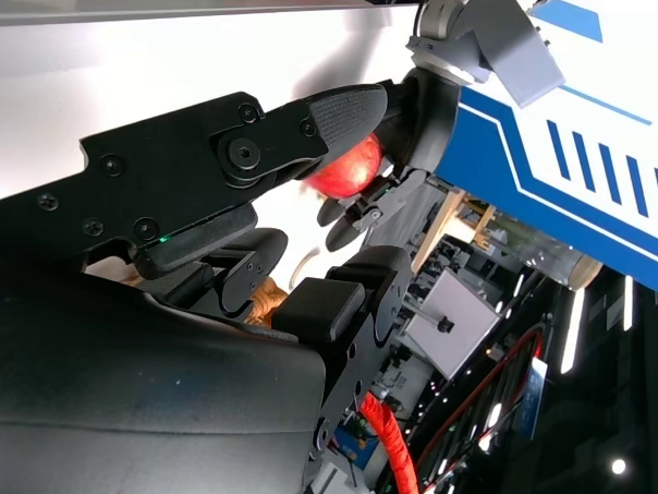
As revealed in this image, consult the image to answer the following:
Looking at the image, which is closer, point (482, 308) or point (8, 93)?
point (8, 93)

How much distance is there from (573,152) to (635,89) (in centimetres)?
21.3

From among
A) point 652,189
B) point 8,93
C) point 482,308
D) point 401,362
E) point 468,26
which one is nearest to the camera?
point 8,93

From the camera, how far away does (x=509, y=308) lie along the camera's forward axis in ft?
18.671

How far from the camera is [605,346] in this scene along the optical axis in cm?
407.4

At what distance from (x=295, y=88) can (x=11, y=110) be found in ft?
0.713

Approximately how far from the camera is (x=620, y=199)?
1.096 m

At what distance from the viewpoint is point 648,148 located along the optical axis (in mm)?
992

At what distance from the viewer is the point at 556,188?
46.92 inches

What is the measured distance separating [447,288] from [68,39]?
6.484 ft

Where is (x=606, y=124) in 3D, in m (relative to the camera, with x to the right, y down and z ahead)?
(0.662, -0.292, 1.018)

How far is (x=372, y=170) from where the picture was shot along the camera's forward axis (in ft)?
1.264

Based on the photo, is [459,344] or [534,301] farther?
[534,301]

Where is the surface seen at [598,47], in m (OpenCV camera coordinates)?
(0.572, -0.423, 0.902)

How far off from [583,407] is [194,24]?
4.553 metres

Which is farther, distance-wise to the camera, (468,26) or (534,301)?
(534,301)

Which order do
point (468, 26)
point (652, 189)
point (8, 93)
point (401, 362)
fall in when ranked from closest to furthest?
point (8, 93)
point (468, 26)
point (652, 189)
point (401, 362)

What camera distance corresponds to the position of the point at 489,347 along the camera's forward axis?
18.352 ft

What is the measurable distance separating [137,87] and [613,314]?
16.558 feet

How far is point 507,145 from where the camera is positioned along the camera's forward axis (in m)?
1.229

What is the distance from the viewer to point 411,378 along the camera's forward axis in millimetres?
5509

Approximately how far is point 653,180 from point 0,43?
1.256m

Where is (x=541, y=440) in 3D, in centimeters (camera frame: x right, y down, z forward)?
(199.3, 180.6, 400.0)
